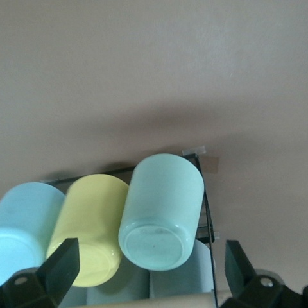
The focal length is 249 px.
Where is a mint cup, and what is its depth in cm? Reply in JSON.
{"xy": [160, 211], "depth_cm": 18.7}
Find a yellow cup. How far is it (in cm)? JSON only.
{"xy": [88, 233], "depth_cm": 19.3}
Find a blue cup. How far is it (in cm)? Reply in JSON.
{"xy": [10, 237], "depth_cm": 20.3}
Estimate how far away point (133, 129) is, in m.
0.33
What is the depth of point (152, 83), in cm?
30.8
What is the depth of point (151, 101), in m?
0.32
